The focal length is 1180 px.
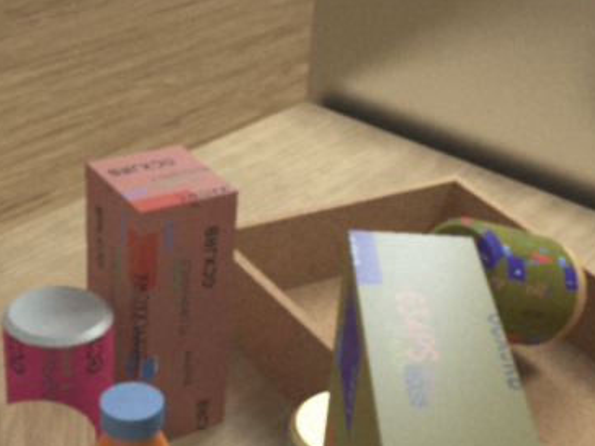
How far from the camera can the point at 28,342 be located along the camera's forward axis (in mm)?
715

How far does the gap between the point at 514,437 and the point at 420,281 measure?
0.349 feet

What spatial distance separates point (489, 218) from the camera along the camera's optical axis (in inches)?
40.48

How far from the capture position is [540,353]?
0.953 m

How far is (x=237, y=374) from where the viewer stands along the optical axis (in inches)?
35.44

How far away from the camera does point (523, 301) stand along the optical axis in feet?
2.784

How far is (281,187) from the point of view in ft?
3.883

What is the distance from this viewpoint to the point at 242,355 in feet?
3.030

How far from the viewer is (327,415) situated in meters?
0.579

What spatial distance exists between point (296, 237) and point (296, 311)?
14.8cm

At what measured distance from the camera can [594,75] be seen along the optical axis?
116.7cm

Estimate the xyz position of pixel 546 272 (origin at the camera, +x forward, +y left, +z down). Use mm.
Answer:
(869, -187, 36)

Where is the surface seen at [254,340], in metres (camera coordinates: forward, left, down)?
(0.903, 0.033, 0.090)

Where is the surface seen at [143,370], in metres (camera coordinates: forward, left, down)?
(0.780, 0.101, 0.097)
